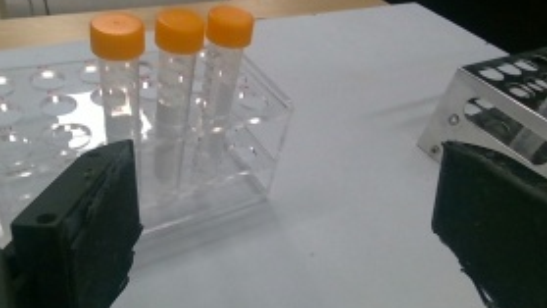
**Question:** Is the breadth of the orange cap at pixel (x=116, y=28) smaller than 8mm?
**Answer:** No.

**Question:** Checking: how far is the orange cap at pixel (x=116, y=28) from my camera right now? I need it in millimeters. Tell me briefly.
**Answer:** Estimated at 163mm.

**Question:** Estimate how far from the lens the perforated metal rack at pixel (x=498, y=87) is. I need it in millimeters. Tell me briefly.
**Answer:** It's about 287mm away.

